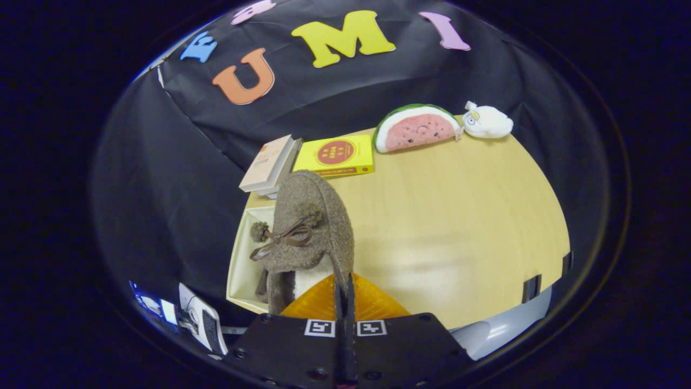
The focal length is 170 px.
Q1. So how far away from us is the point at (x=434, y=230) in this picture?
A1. 0.364 meters

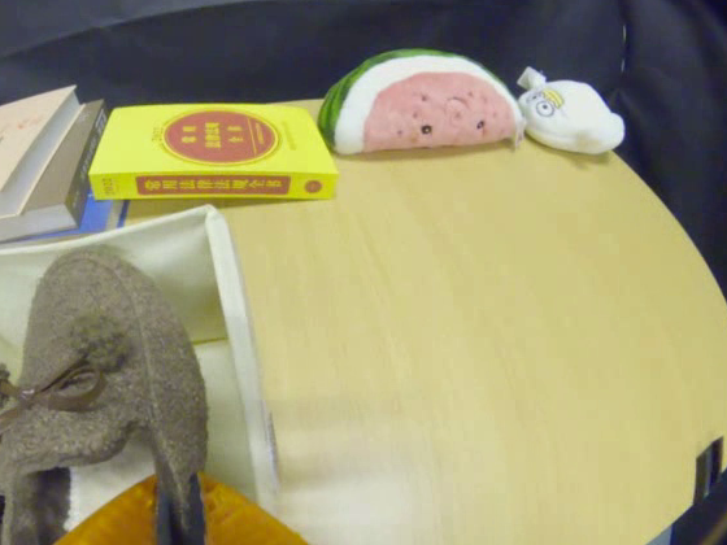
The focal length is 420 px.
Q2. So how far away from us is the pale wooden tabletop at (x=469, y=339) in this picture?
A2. 0.353 meters

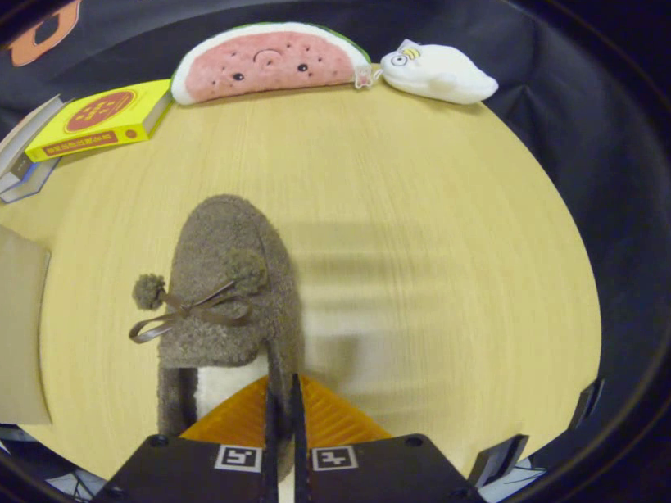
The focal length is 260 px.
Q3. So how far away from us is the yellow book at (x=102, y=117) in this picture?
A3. 0.231 meters

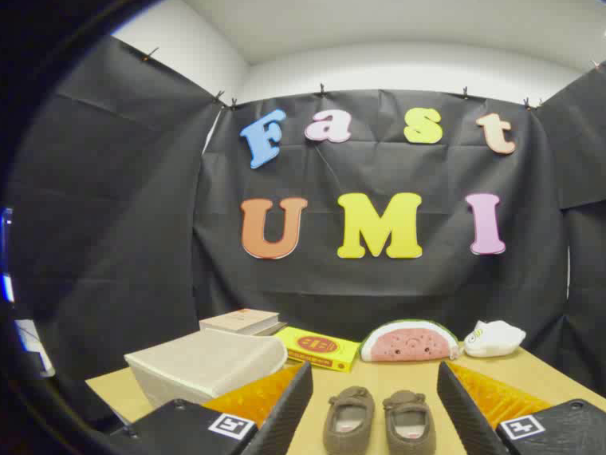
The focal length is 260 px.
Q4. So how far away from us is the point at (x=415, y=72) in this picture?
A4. 1.150 meters

